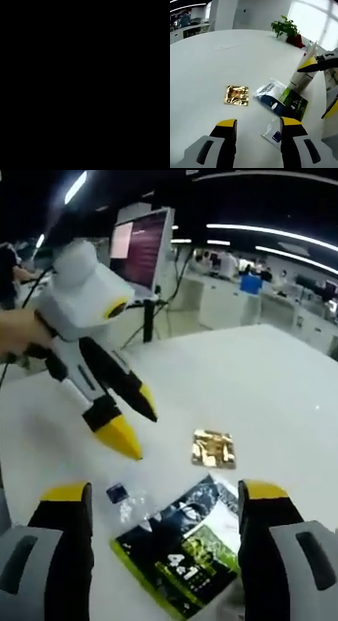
The additional distance from the camera to the spot at pixel (257, 54), beyond the gold sachet seen at (237, 95), is 20.6 cm.
The additional distance from the camera to the potted plant seen at (287, 29), beyond the spot at pixel (261, 43), is 14.8 cm.
The additional distance from the camera to the spot at pixel (299, 19), beyond the white tube seen at (301, 78), is 129.6 cm.
The additional distance from the camera to the round white table seen at (190, 73), beyond the spot at pixel (266, 146), is 9.7 cm.
The camera sees the spot at pixel (290, 91) at a depth of 25.5 cm.
Along the camera's viewing axis, the spot at pixel (200, 62) is 28.3 cm out.
From the look of it, the spot at pixel (254, 81) is 26.5 cm from the camera.
Straight-line distance, the spot at pixel (290, 91) to the gold sachet seen at (237, 95): 17.2 cm.
